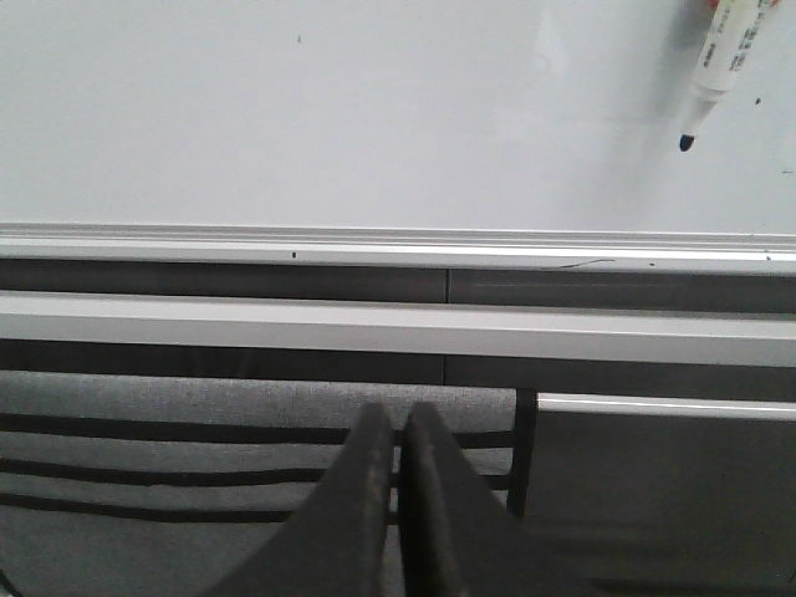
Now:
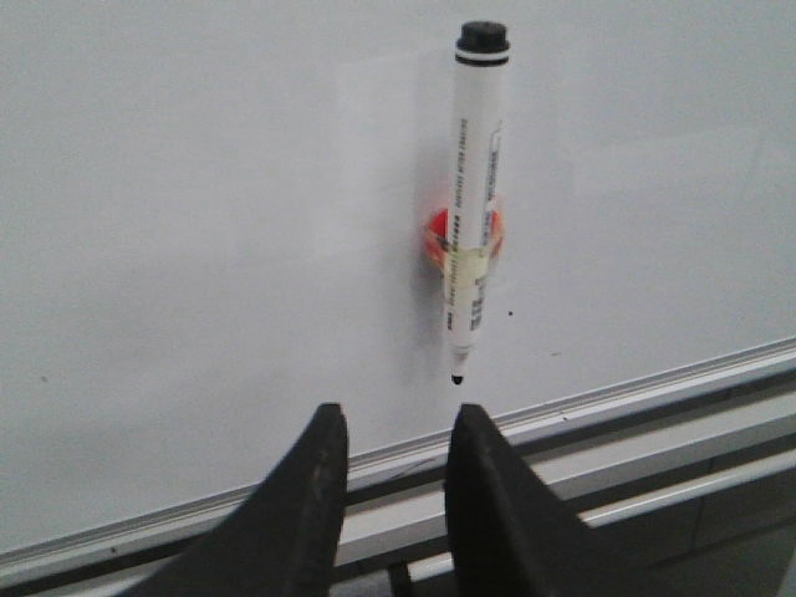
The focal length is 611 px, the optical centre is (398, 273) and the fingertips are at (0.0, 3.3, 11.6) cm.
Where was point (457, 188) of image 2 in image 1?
out of view
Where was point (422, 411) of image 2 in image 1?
[622, 198]
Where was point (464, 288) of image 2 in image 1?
[741, 7]
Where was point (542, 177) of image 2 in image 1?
out of view
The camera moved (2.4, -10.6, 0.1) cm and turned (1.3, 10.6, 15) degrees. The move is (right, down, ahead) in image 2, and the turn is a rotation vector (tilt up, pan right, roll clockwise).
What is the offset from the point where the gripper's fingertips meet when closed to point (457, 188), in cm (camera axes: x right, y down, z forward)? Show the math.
Match in image 1: out of view, so can't triangulate
Estimated depth ≈ 19.4 cm
Right of the camera = (x - centre x) · depth / focal length = (457 - 398) · 19.4 / 611 = 1.9 cm
Down from the camera = (y - centre y) · depth / focal length = (188 - 273) · 19.4 / 611 = -2.7 cm
Offset = (right, down, depth) - fingertips = (1.9, -2.7, 19.4) - (0.0, 3.3, 11.6) = (1.9, -6.0, 7.8) cm
Would the fingertips close on that exact spot? no
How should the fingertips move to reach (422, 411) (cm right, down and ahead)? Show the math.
Match in image 1: (622, 198)
Lens distortion: small
Corrected for the turn = (622, 198) rotated by (-1.3, -10.6, -15) degrees = (478, 177)
Disparity in y = 177 - 411 = -234 px
Pixels from centre = 177 - 273 = -96 px
Depth = (focal length · move down - pixels from centre · move ahead) / disparity = (611 · (-10.6) - (-96) · 0.1) / (-234) = (-6476.6 - (-9.6)) / (-234) = -6467 / (-234) = 27.6 cm
Right of the camera = (x - centre x) · depth / focal length = (422 - 398) · 27.6 / 611 = 1.1 cm
Down from the camera = (y - centre y) · depth / focal length = (411 - 273) · 27.6 / 611 = 6.2 cm
Offset = (right, down, depth) - fingertips = (1.1, 6.2, 27.6) - (0.0, 3.3, 11.6) = (1.1, 2.9, 16.0) cm
Would the fingertips close on that exact spot? no
